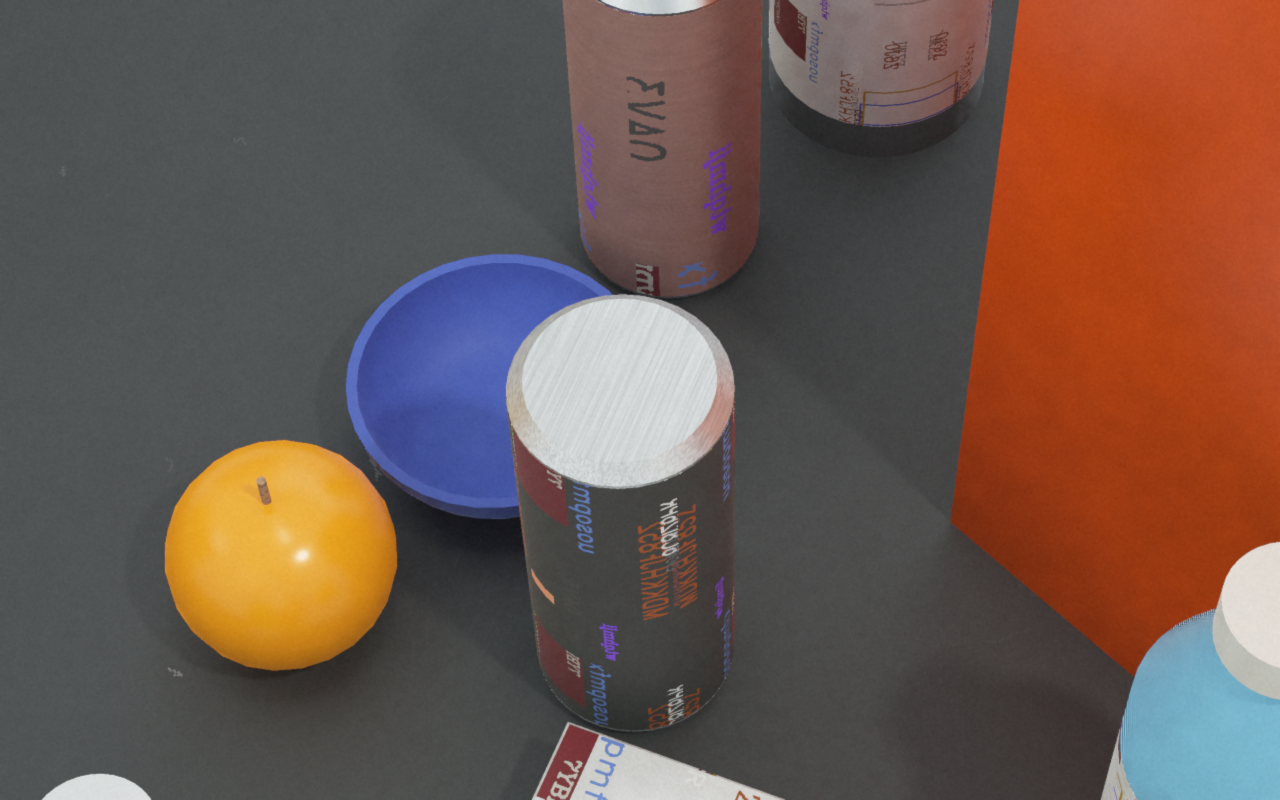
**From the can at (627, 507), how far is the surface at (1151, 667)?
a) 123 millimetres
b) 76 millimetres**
a)

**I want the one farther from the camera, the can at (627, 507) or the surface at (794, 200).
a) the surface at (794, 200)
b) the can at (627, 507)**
a)

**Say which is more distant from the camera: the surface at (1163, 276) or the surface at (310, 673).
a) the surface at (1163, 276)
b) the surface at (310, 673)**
b)

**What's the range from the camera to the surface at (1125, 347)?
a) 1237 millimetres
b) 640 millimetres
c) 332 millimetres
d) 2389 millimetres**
b)

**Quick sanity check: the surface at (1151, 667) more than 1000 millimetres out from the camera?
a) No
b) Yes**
a)

